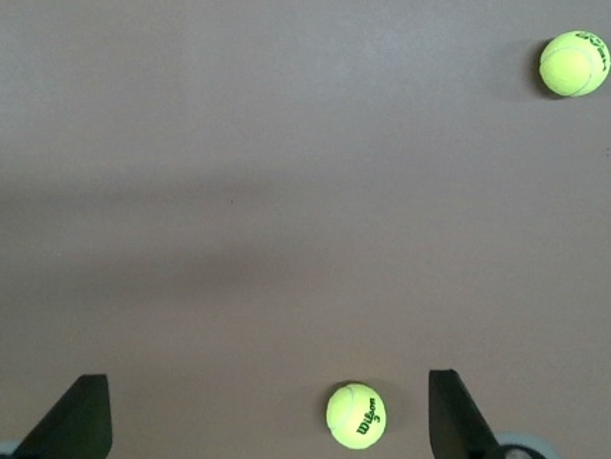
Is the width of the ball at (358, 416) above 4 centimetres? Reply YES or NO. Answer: YES
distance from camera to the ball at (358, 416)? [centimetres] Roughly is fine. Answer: approximately 60 centimetres
